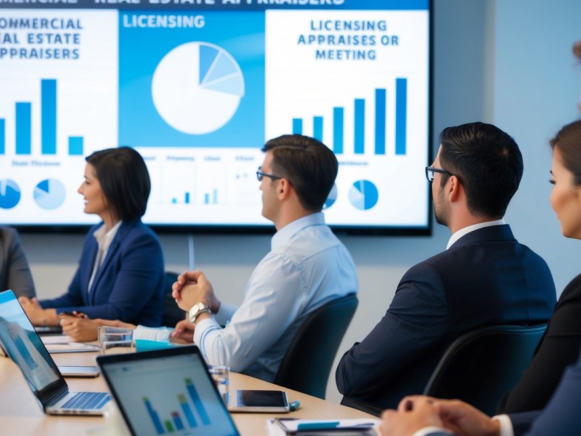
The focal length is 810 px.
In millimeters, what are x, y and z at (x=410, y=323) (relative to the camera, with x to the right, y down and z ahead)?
(313, 276, 2128)

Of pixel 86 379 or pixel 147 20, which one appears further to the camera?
pixel 147 20

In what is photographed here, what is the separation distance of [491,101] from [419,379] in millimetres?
3117

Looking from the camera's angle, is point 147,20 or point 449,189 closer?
point 449,189

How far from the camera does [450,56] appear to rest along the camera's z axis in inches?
197

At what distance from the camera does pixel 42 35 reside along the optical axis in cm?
475

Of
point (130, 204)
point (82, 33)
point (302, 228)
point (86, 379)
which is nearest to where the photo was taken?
point (86, 379)

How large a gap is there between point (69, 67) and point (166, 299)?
1822 mm

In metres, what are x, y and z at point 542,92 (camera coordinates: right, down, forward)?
(1.52, -0.75, 4.95)

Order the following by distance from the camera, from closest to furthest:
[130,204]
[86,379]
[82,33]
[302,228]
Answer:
[86,379] < [302,228] < [130,204] < [82,33]

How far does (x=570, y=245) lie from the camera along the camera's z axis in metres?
4.98

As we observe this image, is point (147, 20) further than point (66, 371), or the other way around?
point (147, 20)

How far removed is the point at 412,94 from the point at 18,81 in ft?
7.67

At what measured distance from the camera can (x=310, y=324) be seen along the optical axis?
7.98 feet

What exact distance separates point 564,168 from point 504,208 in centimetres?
35

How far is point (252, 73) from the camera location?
4.82m

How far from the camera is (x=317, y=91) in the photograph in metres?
4.82

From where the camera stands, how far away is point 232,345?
2452 millimetres

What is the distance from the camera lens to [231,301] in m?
4.97

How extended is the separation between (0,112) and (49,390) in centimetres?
329

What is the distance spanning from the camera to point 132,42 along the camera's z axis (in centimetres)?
480

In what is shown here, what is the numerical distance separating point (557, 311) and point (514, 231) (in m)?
3.36

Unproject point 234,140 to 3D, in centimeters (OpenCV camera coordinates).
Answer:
(-33, -46, 481)
